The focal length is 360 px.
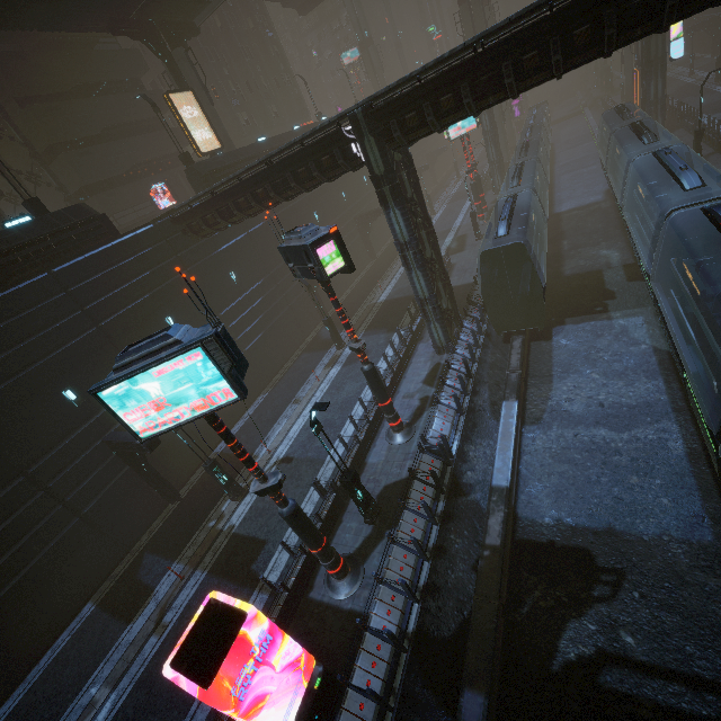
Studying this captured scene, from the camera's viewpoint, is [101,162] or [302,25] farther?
[302,25]

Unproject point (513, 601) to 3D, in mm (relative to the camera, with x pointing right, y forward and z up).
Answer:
(4416, 10430, -6959)

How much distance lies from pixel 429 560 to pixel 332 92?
296 feet

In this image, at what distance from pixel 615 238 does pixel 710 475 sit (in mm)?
19304

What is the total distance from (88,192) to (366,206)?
25352 mm

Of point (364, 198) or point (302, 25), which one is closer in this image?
point (364, 198)

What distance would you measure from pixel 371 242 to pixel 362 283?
644 cm

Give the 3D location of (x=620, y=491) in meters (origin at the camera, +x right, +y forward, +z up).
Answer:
(8.37, 11.62, -4.23)

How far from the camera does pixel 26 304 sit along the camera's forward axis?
586 inches

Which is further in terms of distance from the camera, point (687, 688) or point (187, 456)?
point (187, 456)

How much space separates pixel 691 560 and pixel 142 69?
46379 millimetres

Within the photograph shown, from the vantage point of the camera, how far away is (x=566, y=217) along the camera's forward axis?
30672 mm

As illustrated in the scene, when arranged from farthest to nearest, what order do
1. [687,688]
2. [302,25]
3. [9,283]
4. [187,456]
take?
[302,25]
[187,456]
[9,283]
[687,688]

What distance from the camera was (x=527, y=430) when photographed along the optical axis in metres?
14.9

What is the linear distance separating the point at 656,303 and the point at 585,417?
17.3 ft

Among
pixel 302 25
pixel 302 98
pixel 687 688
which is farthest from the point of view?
pixel 302 25

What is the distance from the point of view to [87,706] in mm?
11875

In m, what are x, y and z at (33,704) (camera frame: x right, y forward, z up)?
(-11.60, 12.77, -12.19)

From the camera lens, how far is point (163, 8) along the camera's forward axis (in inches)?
957

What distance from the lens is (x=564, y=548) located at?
10969 millimetres

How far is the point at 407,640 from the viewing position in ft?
31.9

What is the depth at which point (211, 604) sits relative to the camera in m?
7.95

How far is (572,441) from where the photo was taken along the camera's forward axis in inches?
540
